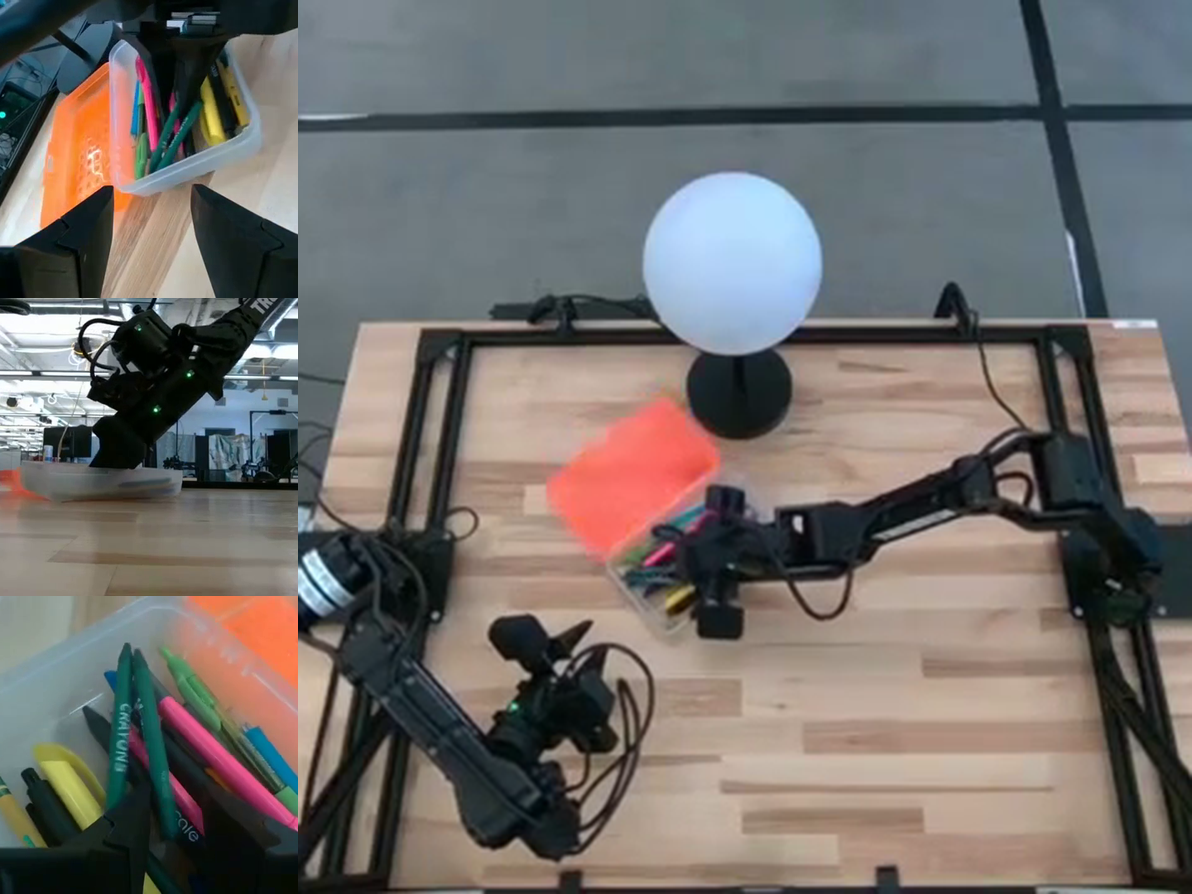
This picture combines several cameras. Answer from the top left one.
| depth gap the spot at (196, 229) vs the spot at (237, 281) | 0.03 m. |
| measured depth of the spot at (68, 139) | 0.41 m. |
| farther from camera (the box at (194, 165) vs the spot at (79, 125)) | The spot at (79, 125). |
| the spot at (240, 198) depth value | 0.21 m. |
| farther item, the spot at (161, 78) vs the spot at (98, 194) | The spot at (161, 78). |
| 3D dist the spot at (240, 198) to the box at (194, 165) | 0.04 m. |
